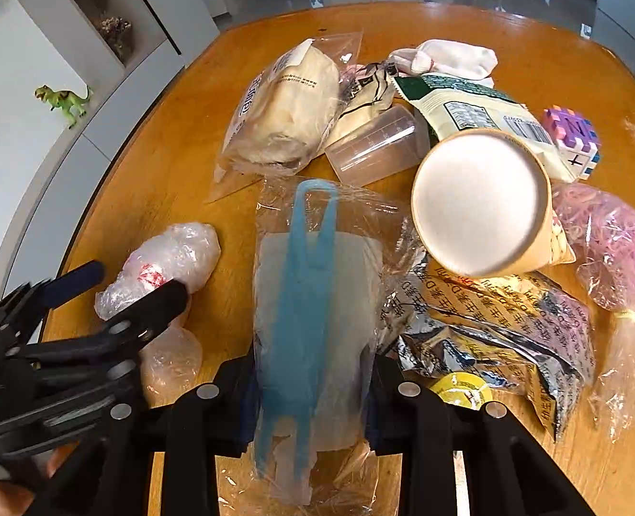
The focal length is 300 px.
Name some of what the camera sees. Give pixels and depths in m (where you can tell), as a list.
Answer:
- green-white pouch (477, 107)
- clear cup (376, 145)
- foil wrapper (501, 323)
- pink bag (630, 251)
- blue strip (309, 303): 0.093 m
- paper cup (481, 198)

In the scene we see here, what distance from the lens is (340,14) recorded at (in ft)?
1.119

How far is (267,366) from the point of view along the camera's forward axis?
0.299ft

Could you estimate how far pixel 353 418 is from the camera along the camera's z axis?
0.089 metres

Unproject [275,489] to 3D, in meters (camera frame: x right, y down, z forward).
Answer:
(-0.015, 0.085, 0.083)

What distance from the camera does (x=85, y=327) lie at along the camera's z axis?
200mm

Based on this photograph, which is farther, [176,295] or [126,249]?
[126,249]

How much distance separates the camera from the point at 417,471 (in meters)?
0.048

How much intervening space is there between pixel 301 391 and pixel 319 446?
0.072ft

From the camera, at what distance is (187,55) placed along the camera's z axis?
1084mm

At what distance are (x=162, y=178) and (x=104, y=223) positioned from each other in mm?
85

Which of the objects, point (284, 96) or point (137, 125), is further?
point (137, 125)

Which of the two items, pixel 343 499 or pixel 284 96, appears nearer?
pixel 343 499

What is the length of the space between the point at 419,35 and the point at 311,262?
1.124 ft

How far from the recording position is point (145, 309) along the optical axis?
11.4cm

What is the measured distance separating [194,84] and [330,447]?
431mm

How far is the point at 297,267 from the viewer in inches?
3.82

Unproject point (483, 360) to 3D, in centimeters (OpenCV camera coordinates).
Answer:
(7.6, 4.6, 11.2)
